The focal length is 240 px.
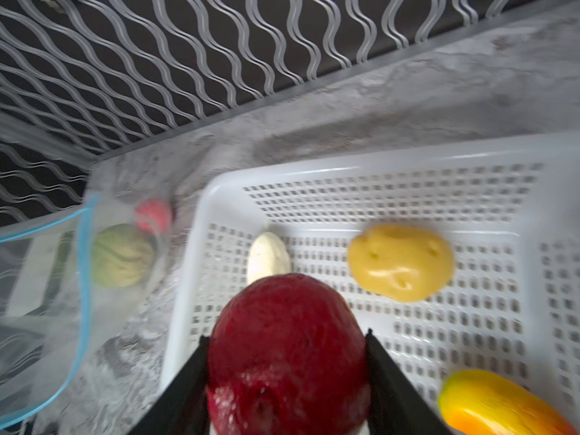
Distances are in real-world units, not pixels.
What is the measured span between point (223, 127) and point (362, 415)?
452mm

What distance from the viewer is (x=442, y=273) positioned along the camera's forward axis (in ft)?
0.69

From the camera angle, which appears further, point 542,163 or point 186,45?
point 186,45

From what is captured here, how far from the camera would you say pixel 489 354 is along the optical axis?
0.712 feet

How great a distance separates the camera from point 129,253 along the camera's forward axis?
0.40 metres

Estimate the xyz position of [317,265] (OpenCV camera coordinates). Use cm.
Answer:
(3.4, 5.5, 30.3)

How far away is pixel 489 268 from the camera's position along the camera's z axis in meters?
0.23

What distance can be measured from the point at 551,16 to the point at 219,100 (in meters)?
0.47

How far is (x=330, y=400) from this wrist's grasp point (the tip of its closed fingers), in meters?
0.03

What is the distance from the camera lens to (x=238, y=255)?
304 millimetres

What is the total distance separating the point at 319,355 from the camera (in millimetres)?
72

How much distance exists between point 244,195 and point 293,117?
17.1 cm

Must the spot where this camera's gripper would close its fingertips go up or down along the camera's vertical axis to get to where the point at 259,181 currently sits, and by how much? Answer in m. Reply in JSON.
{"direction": "up", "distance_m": 0.083}

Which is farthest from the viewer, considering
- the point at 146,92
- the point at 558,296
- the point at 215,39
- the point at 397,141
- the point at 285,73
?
the point at 146,92

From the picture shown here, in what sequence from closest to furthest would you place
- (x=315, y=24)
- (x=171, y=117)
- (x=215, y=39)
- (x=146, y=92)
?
(x=315, y=24) < (x=215, y=39) < (x=146, y=92) < (x=171, y=117)

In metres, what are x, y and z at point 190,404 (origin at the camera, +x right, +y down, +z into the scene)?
(-0.027, 0.047, 0.067)

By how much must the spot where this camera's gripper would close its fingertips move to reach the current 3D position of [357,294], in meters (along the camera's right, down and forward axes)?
(0.077, 0.033, 0.180)

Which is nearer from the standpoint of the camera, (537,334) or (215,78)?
(537,334)

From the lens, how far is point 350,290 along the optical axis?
28.0cm

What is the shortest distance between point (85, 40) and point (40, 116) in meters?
0.29

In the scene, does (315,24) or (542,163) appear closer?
(542,163)

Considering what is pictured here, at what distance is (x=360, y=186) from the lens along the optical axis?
225mm

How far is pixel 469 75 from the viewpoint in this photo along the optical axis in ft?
0.93

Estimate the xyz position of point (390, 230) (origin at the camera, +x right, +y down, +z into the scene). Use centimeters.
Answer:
(9.6, 1.1, 23.2)

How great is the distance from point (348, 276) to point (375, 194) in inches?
3.94

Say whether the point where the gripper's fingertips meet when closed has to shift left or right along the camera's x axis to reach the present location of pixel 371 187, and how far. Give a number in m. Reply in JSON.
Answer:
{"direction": "right", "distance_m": 0.076}
